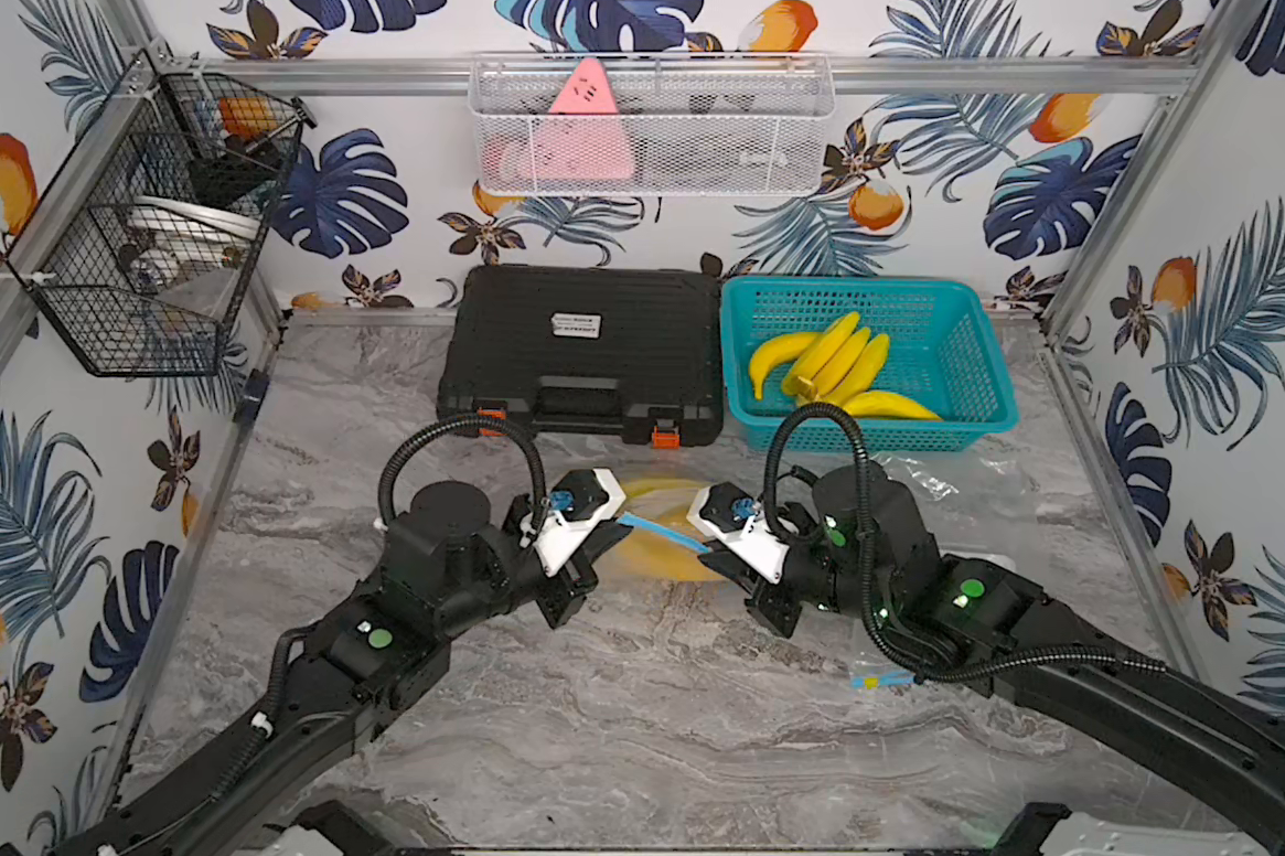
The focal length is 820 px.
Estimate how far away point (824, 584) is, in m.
0.649
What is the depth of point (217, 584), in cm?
98.3
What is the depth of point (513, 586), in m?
0.647
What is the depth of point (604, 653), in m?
0.916
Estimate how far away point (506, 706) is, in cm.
87.7
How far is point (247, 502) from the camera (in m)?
1.040
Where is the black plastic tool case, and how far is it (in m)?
(567, 352), 1.100 m
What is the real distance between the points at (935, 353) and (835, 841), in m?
0.676
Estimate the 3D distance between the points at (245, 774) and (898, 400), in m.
0.841
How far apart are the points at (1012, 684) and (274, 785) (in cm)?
46.6
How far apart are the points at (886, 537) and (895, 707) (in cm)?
39.4
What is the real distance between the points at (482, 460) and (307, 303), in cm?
43.2
